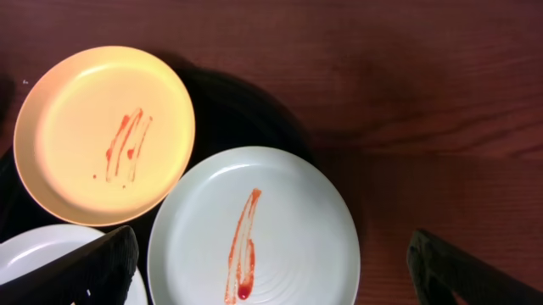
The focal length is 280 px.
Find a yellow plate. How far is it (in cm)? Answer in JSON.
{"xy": [104, 136], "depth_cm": 29.4}
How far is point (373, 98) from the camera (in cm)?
29.7
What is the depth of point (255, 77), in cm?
31.7
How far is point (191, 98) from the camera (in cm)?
30.9
